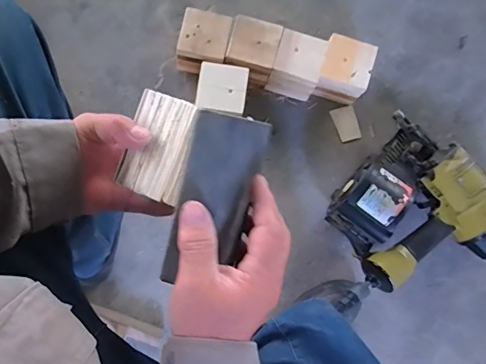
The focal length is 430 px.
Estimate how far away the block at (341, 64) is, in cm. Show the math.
Opposite edges: (355, 39), (336, 102)
Real size ≈ 13.1 cm
Apparent size = sqrt((355 - 336)^2 + (102 - 39)^2) = 66 px
Distance = focal length * real size / apparent size = 430 * 13.1 / 66 = 85.3 cm
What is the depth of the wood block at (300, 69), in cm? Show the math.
Opposite edges: (307, 34), (287, 97)
Real size ≈ 13.1 cm
Apparent size = sqrt((307 - 287)^2 + (97 - 34)^2) = 66 px
Distance = focal length * real size / apparent size = 430 * 13.1 / 66 = 85.3 cm
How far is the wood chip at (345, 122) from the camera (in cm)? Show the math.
Opposite edges: (339, 107), (351, 141)
Real size ≈ 7.4 cm
Apparent size = sqrt((351 - 339)^2 + (141 - 107)^2) = 36 px
Distance = focal length * real size / apparent size = 430 * 7.4 / 36 = 88.4 cm
